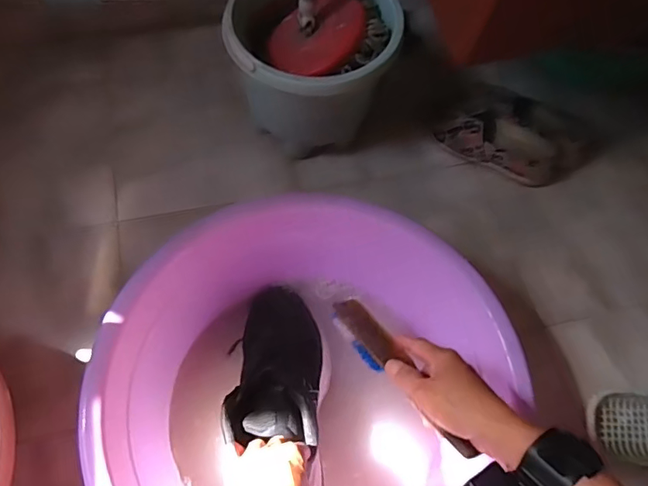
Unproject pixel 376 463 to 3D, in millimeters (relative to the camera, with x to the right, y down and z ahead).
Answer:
(65, 276, 612)

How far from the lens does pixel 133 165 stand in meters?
0.793

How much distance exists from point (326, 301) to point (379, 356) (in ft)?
0.633

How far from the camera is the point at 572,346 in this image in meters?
0.723

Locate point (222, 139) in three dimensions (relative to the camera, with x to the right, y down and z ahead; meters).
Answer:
(-0.168, -0.169, 0.802)

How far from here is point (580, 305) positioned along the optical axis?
751 millimetres

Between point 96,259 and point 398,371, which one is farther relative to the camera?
point 96,259

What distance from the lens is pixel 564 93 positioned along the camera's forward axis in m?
0.964

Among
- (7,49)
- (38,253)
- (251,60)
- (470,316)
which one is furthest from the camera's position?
(7,49)

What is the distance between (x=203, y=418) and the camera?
620 millimetres

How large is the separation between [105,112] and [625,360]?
2.982 ft

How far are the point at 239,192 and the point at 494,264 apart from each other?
420mm

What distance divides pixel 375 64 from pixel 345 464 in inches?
20.25

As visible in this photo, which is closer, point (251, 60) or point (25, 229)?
point (251, 60)

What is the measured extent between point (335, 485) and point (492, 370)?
0.237 m

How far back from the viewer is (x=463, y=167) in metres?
0.816

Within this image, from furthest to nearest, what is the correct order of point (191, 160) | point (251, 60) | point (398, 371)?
point (191, 160) → point (251, 60) → point (398, 371)

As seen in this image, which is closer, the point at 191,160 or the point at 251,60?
the point at 251,60

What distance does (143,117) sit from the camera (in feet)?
2.744

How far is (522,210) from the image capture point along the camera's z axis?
31.34 inches

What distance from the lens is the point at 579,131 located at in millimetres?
832

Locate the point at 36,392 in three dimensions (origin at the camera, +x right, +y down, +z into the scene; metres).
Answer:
(-0.368, 0.191, 0.614)

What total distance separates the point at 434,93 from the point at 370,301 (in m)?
0.421
